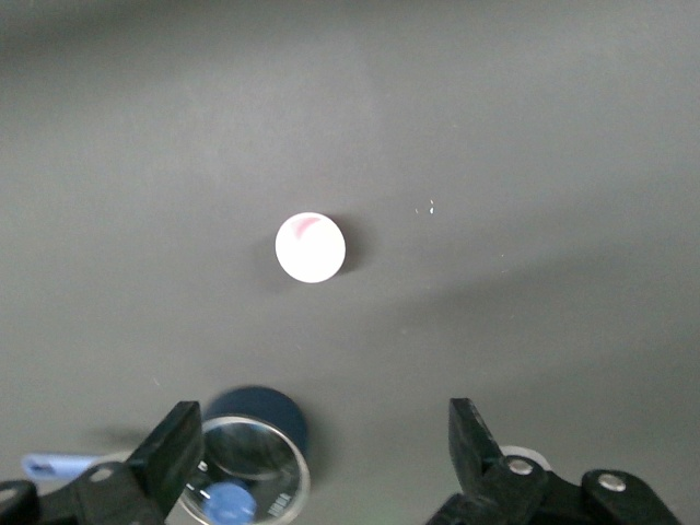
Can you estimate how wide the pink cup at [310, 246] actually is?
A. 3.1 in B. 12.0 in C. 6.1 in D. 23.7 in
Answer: A
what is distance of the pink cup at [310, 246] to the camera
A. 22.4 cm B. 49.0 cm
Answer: B
